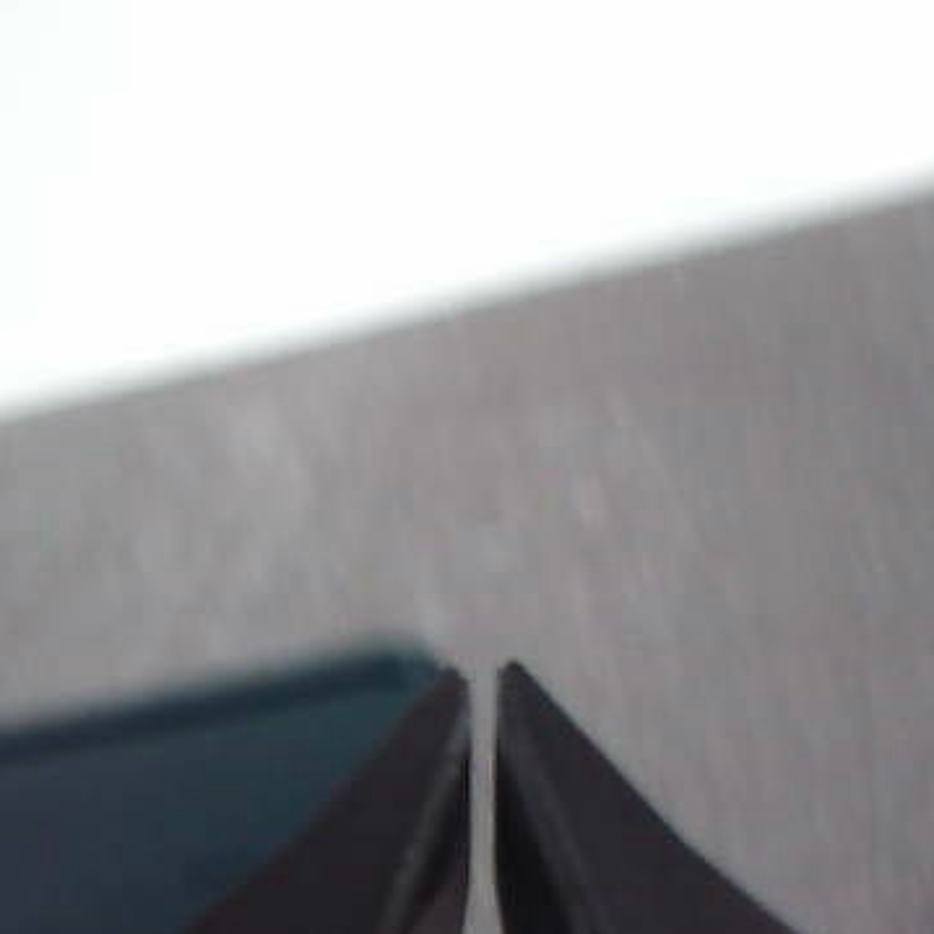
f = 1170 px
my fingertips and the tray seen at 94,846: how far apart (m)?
The tray seen at 94,846 sits 0.309 meters from the gripper's fingertips.
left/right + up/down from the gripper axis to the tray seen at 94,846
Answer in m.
The alignment correction needed for the tray seen at 94,846 in the gripper's frame is 0.125 meters left and 0.196 meters down.
